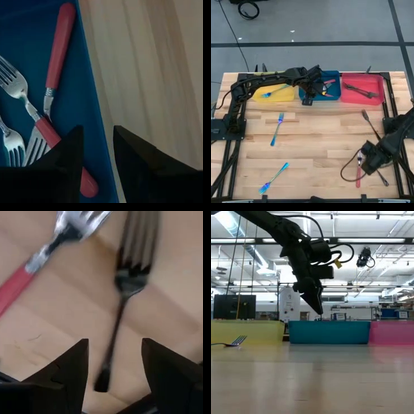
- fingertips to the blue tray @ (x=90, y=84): 3.8 inches
